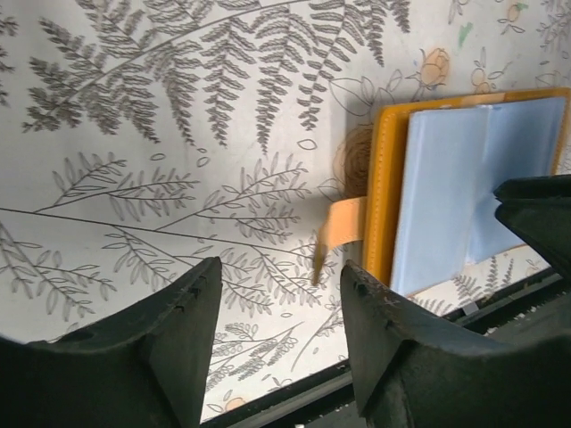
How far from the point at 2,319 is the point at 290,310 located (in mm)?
117

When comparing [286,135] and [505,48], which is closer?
[286,135]

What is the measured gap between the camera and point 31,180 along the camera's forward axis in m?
0.12

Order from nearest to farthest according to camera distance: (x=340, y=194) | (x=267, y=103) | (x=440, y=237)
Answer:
(x=267, y=103) → (x=340, y=194) → (x=440, y=237)

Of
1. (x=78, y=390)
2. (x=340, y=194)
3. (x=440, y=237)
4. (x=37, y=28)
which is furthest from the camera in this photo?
(x=440, y=237)

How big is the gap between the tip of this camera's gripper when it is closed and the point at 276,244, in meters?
0.03

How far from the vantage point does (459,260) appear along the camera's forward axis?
0.724ft

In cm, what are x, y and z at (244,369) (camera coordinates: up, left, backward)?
(-7.7, 2.1, -18.8)

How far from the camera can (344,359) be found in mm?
220

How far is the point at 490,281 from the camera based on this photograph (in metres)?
0.26

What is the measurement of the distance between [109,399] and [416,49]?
181 mm

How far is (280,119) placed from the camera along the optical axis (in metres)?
0.16

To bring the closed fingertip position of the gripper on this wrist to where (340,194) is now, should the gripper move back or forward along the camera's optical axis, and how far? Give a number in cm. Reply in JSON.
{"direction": "forward", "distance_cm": 3.3}

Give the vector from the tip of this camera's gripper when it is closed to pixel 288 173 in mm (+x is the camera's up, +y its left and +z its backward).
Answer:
(38, -4, -17)

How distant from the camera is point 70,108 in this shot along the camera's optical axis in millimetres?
122

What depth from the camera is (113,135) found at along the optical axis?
0.428 feet

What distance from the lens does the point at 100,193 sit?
0.439 feet

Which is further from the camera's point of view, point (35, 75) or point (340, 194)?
point (340, 194)

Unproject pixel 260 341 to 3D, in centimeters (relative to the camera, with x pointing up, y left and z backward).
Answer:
(-6.3, 1.2, -18.8)

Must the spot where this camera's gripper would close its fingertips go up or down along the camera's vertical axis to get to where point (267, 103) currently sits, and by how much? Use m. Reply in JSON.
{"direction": "up", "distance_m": 0.064}

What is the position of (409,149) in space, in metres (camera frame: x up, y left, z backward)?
(0.029, -0.055, -0.171)

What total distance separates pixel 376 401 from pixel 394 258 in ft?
0.37

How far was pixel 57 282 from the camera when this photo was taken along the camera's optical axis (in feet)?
0.45

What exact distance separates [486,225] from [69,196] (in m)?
0.21

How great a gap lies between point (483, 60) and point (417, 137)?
2.70 inches

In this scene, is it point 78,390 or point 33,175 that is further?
point 33,175

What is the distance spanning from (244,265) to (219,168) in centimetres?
4.5
